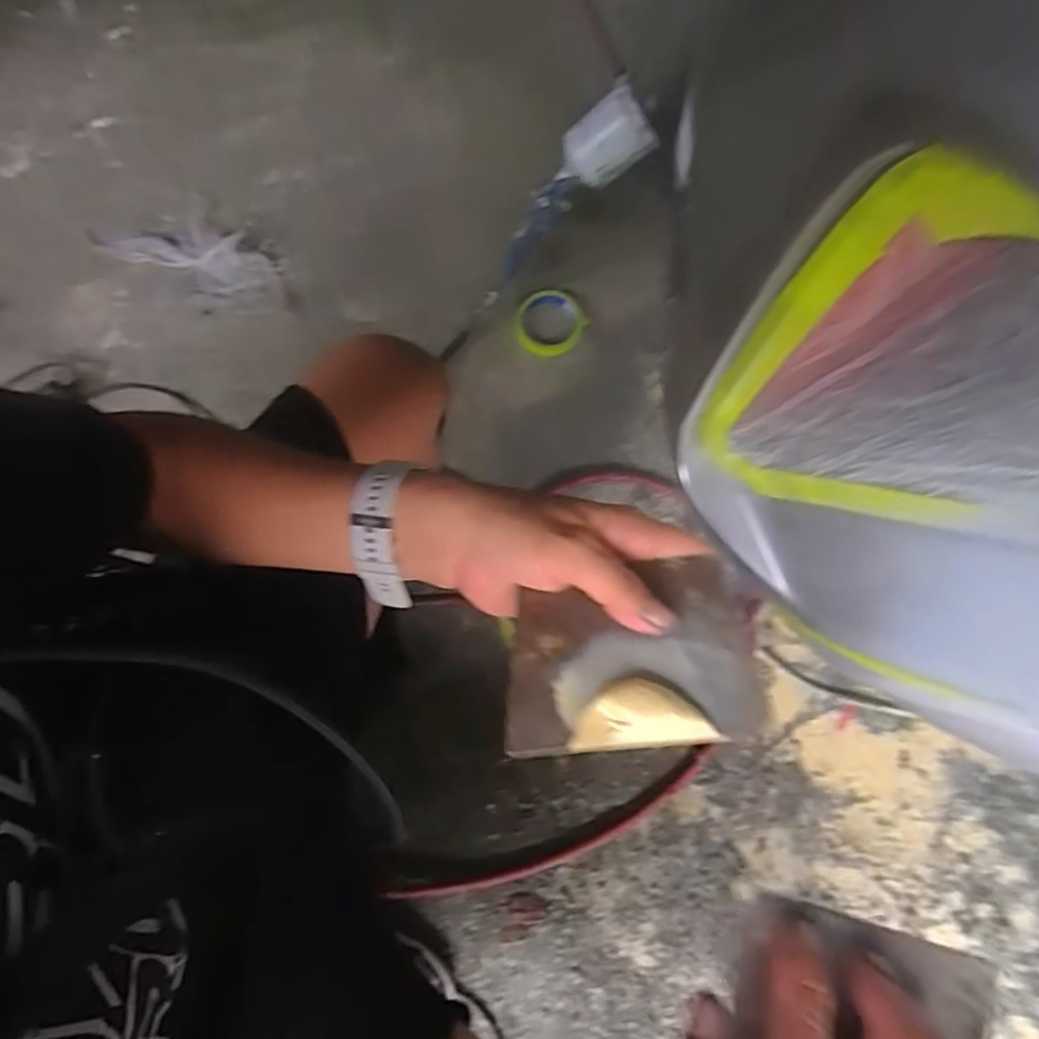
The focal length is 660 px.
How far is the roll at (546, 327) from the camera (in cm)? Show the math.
Opposite edges: (514, 323), (587, 323)
Actual size ≈ 10.3 cm
Apparent size = 587 - 514 = 73 px
Depth = focal length · actual size / apparent size = 660 · 10.3 / 73 = 93.1 cm
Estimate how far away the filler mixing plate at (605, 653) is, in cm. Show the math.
Opposite edges: (506, 694), (765, 693)
Actual size ≈ 12.6 cm
Apparent size = √((765 - 506)² + (694 - 693)²) = 259 px
Depth = focal length · actual size / apparent size = 660 · 12.6 / 259 = 32.1 cm
